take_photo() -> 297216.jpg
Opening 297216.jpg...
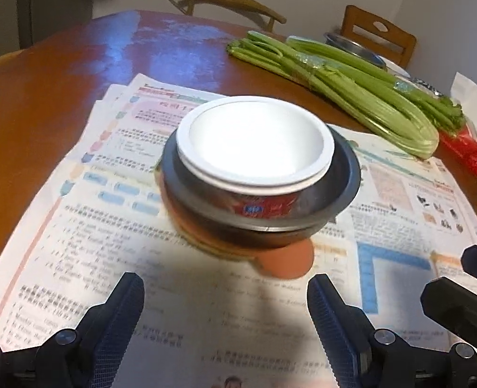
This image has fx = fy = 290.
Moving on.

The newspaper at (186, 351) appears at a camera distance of 16 cm.
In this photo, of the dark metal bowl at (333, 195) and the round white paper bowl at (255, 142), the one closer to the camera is the dark metal bowl.
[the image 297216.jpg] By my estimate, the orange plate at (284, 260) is 19 cm from the camera.
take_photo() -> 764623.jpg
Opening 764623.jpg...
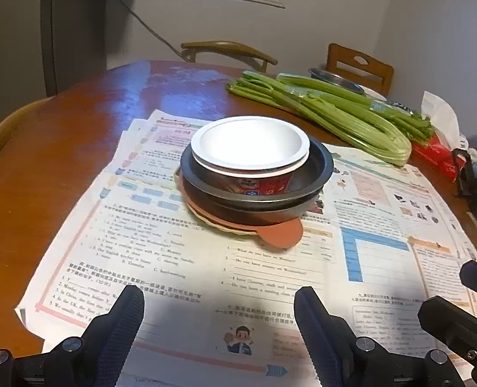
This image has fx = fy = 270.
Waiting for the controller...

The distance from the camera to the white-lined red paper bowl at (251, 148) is 27 cm.
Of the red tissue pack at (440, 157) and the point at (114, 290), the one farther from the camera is the red tissue pack at (440, 157).
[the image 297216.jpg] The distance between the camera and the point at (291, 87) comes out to 47 cm.
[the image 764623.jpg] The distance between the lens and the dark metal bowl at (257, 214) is 22 cm.
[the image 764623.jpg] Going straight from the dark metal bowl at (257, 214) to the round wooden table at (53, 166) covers 26 cm.
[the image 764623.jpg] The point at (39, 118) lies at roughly 37 cm from the camera.
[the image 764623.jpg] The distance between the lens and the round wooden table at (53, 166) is 28 cm.
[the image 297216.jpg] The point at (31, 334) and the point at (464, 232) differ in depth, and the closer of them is the point at (31, 334).
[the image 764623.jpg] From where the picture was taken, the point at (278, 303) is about 21 cm away.
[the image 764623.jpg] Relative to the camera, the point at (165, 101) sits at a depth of 47 cm.
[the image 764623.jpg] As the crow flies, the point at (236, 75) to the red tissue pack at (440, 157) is 57 cm.
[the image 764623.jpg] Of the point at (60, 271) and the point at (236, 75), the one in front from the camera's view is the point at (60, 271).
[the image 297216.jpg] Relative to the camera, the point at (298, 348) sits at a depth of 18 cm.
